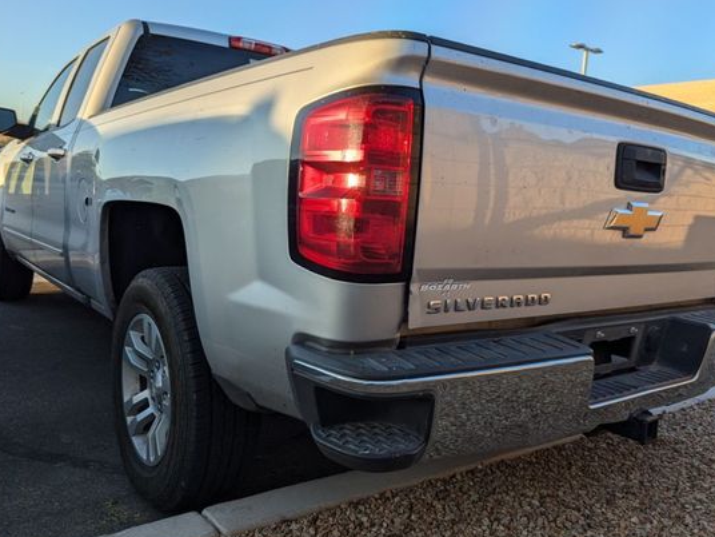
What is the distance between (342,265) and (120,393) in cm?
155

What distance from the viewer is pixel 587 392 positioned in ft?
7.20

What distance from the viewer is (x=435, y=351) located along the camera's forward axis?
2003 millimetres

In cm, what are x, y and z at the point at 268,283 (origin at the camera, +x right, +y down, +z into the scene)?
(-27, 5, 206)

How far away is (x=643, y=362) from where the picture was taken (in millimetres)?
2777

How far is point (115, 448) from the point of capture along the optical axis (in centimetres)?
328

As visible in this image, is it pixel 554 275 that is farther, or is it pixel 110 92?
pixel 110 92

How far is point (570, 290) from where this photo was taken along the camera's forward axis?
7.98 ft

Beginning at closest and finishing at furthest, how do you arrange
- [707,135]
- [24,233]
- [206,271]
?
[206,271] < [707,135] < [24,233]

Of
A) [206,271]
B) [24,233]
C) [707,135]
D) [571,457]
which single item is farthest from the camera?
[24,233]

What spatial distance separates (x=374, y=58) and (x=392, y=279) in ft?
2.04

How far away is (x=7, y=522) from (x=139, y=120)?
1.71 m

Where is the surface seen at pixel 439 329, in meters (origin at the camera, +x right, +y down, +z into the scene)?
(0.25, 0.19, 2.08)

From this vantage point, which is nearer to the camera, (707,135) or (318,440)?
(318,440)

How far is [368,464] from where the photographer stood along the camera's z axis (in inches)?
70.1

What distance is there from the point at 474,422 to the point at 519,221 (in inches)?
26.3

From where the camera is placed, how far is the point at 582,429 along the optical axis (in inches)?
91.2

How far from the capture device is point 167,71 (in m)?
4.20

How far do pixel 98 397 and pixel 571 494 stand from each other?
2.63m

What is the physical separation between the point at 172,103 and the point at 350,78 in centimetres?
112

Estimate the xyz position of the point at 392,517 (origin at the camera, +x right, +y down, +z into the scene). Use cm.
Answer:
(14, 97, 264)

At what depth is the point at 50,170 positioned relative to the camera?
13.6ft
